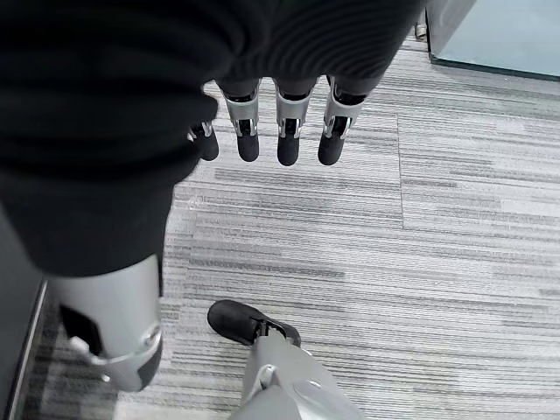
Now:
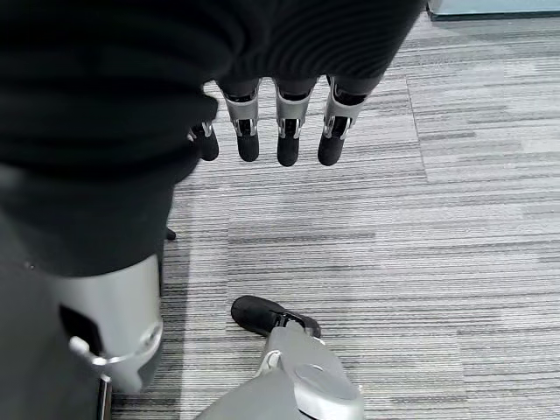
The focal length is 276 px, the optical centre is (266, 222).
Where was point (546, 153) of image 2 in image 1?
[522, 214]
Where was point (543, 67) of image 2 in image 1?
[532, 128]
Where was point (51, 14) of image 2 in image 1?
on the gripper
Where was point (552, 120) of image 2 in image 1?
[533, 182]
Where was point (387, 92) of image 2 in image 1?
[376, 128]
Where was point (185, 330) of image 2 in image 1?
hidden
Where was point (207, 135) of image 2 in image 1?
on the gripper
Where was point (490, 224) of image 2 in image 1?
[459, 279]
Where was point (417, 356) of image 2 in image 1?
[370, 411]
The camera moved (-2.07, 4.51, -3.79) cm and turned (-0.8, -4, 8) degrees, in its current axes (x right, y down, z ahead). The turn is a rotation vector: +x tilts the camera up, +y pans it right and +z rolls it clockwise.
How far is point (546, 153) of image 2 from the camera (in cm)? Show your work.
Same point in image 1: (522, 214)
Lens distortion: small
Without the rotation = (522, 214) rotated by (0.8, 4, -8) degrees = (556, 170)
Disparity in y = 170 - 153 = 17 px
Pixels from centre = 170 - 222 = -52 px
Depth = (focal length * move down - pixels from centre * move ahead) / disparity = (276 * 4.51 - (-52) * (-3.79)) / 17 = (1244.76 - 197.08) / 17 = 1047.68 / 17 = 61.6 cm
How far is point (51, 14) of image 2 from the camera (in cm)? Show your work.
Same point in image 1: it moves with the camera, so can't triangulate
Estimated depth: about 3.7 cm
